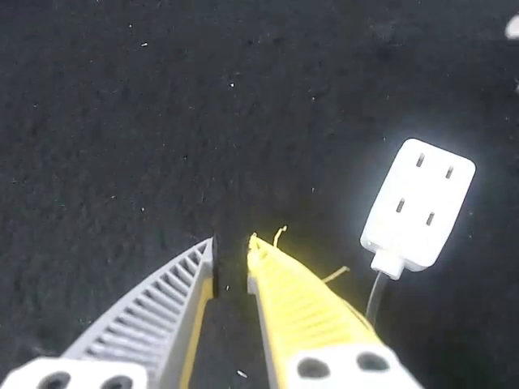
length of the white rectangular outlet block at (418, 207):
0.057 m
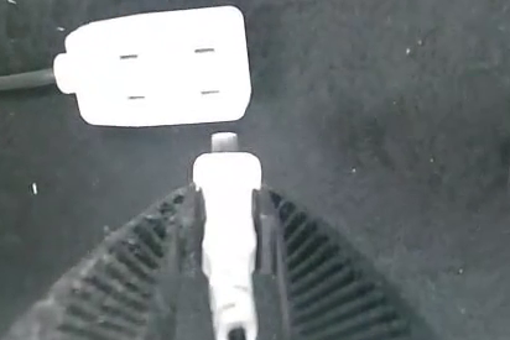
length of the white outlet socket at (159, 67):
0.055 m
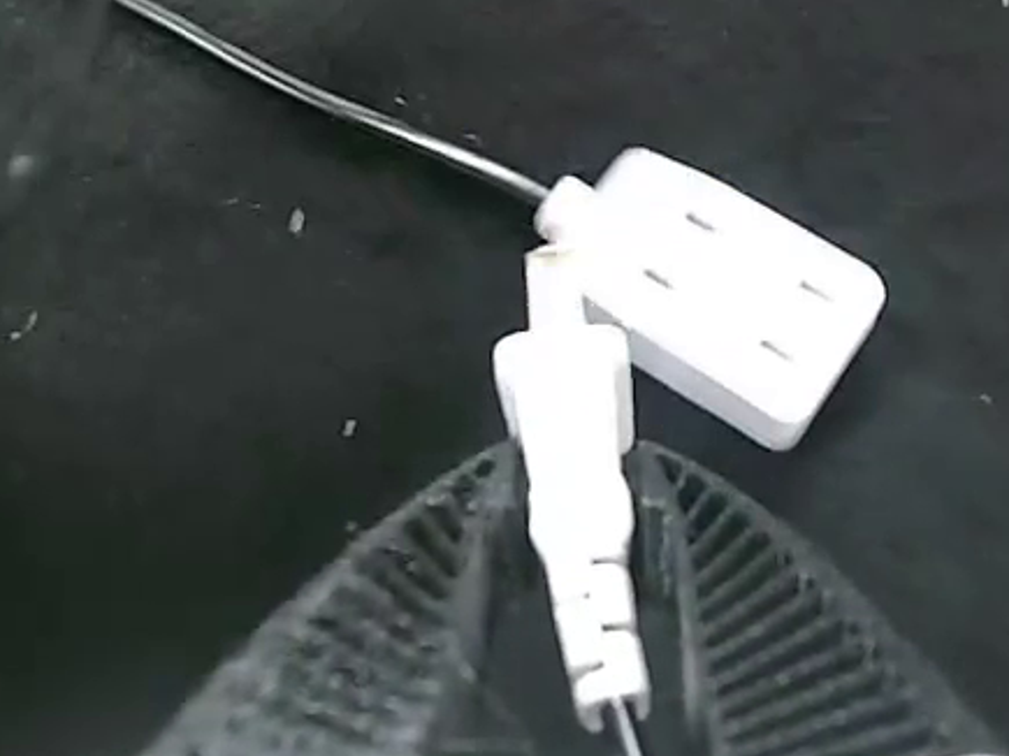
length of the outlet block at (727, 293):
0.057 m
